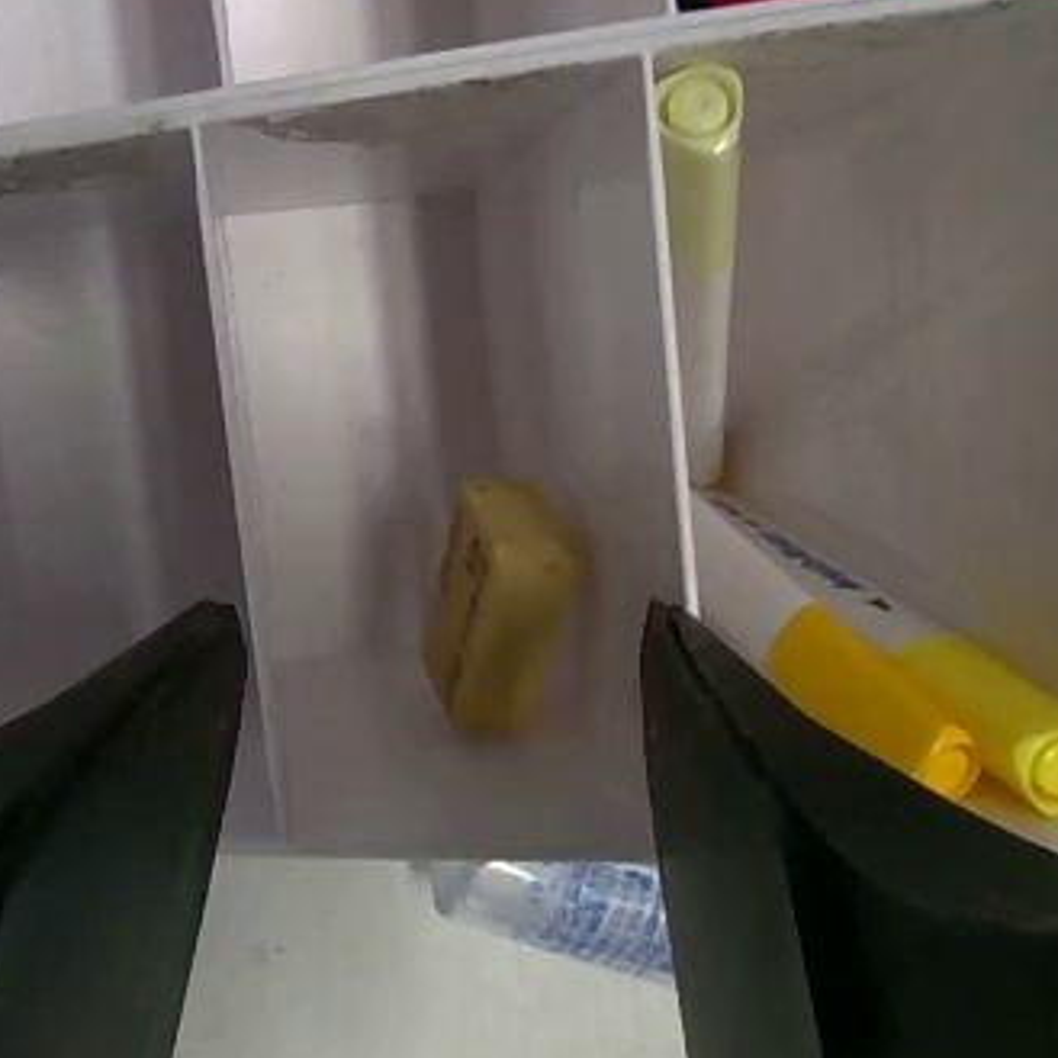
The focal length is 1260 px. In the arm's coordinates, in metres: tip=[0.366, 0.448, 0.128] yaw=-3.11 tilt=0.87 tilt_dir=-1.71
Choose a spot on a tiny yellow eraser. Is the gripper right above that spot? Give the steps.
Tiny yellow eraser: at (509, 567)
Going straight down, the gripper lands at: (358, 557)
Error right in the image ≈ 0.013 m
Error up in the image ≈ 0.006 m
Image right, in the arm's axes = (cos(yaw), sin(yaw)) = (cos(-3.11), sin(-3.11)) = (-1.000, -0.032)
Image up, in the arm's axes = (-sin(yaw), cos(yaw)) = (0.032, -1.000)
Move = error right · image right + error up · image up = 0.013 · (-1.000, -0.032) + 0.006 · (0.032, -1.000) = (-0.013, -0.006) m
New position = tip + move = (0.366, 0.448) + (-0.013, -0.006) = (0.353, 0.442) m
Length of the move = √((-0.013)² + (-0.006)²) = 0.014 m
Lined up (within 0.02 m)? 0.014 < 0.02, so yes
